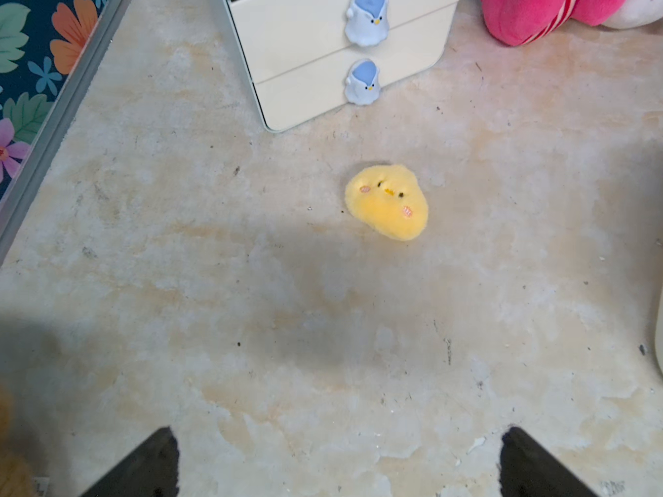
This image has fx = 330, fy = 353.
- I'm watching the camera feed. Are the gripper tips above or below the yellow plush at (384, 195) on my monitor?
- below
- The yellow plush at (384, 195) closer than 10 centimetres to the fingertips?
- no
